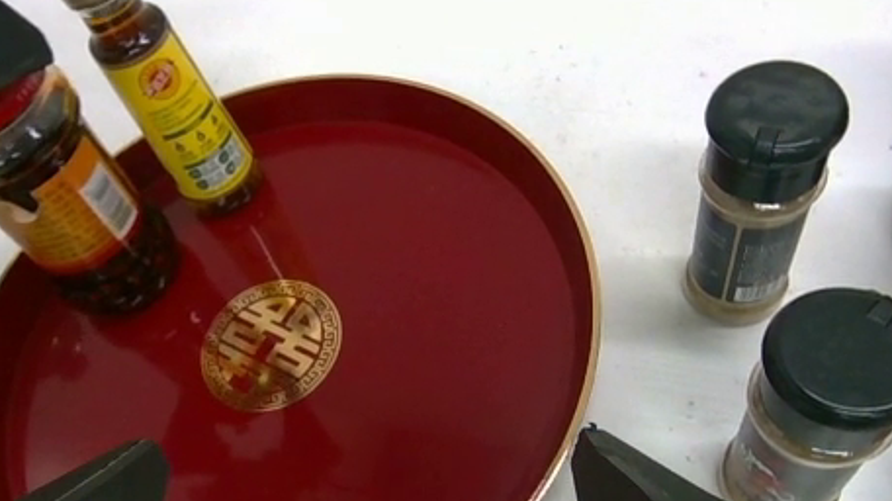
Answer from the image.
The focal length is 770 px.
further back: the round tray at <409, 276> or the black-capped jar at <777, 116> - The round tray.
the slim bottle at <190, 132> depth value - 36 cm.
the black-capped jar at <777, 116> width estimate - 4 cm.
